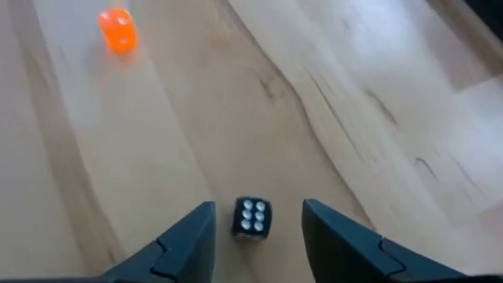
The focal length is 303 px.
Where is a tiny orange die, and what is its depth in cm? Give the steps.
Location: (117, 27)
Endpoints: (104, 35), (134, 23)
Size in the image = √((134 - 104)² + (35 - 23)²) = 32 px
True size ≈ 1.5 cm
Depth = focal length · true size / size in the image = 303 · 1.5 / 32 = 14.2 cm
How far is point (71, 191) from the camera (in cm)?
12.1
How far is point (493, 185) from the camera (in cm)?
13.6
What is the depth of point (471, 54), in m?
0.164
